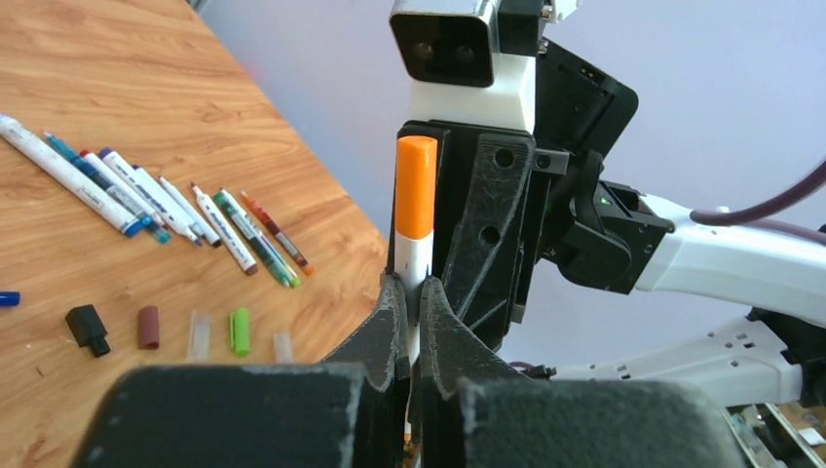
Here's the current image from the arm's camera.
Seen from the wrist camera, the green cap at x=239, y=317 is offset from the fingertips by 0.154 meters left.
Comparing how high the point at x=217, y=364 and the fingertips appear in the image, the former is lower.
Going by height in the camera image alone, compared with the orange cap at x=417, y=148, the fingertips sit lower.
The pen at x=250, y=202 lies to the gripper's left.
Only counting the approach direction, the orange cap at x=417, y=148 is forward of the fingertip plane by 0.011 meters.
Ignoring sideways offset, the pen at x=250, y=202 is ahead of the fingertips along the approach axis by 0.246 meters.
